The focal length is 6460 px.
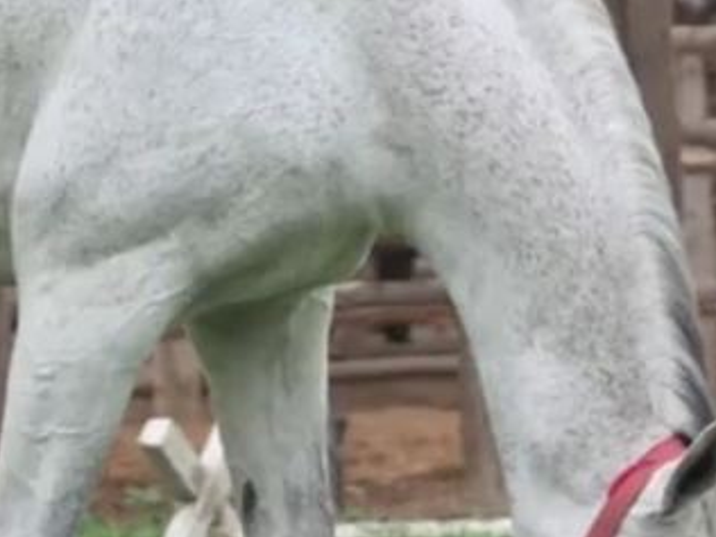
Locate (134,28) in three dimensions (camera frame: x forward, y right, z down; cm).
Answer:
(858, -30, -32)

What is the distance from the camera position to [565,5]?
869cm

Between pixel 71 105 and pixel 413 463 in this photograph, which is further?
pixel 413 463

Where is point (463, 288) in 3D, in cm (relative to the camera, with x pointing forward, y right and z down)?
(867, 14, 3)

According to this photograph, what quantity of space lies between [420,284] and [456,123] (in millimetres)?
14766

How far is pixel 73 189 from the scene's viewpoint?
852 centimetres

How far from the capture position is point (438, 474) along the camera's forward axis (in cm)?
2231

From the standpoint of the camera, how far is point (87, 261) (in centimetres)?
856

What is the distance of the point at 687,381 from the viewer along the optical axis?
27.7 ft

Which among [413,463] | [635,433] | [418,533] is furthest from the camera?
[413,463]

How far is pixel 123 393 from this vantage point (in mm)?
8669

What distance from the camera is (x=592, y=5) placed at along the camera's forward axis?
8.75m

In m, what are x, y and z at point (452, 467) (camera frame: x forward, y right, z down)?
(22.65, 0.33, 0.70)

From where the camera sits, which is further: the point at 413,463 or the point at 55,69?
the point at 413,463

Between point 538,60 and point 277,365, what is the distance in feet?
2.95

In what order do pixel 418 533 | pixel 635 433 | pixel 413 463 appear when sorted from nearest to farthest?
pixel 635 433 < pixel 418 533 < pixel 413 463

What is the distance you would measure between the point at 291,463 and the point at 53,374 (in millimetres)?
788

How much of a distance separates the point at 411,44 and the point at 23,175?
55 centimetres

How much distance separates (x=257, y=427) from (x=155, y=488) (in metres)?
11.9

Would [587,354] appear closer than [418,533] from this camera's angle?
Yes

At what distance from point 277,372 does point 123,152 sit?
3.00 ft

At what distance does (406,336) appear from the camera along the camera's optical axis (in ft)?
102

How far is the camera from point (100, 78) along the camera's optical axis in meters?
8.57
